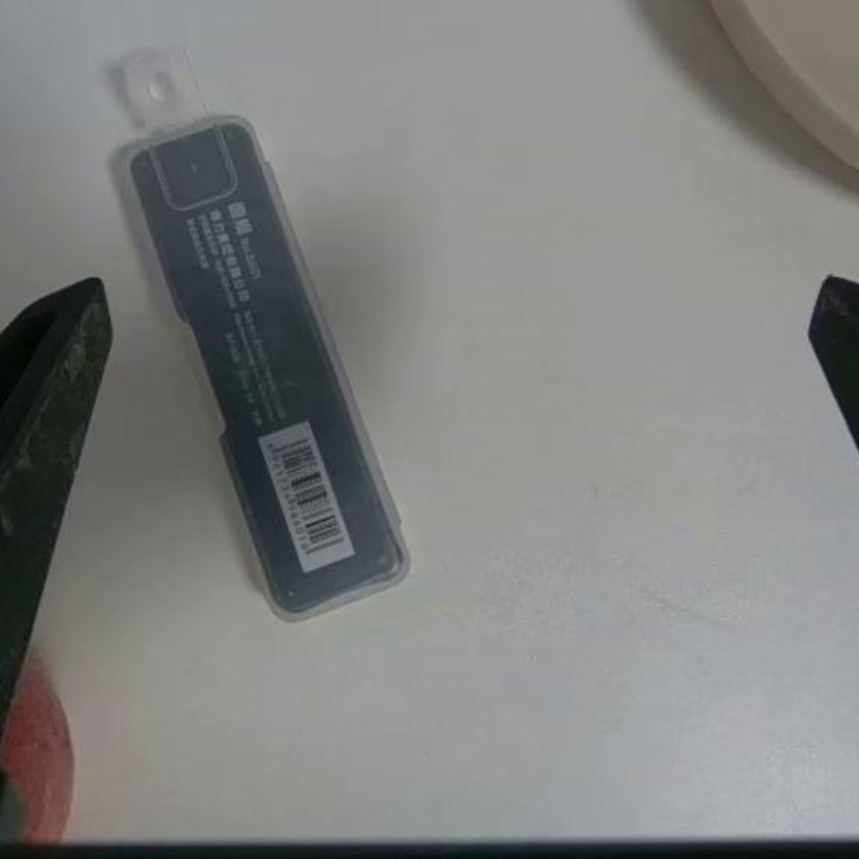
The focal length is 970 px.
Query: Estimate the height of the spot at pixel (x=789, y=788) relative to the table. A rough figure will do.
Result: 0 centimetres
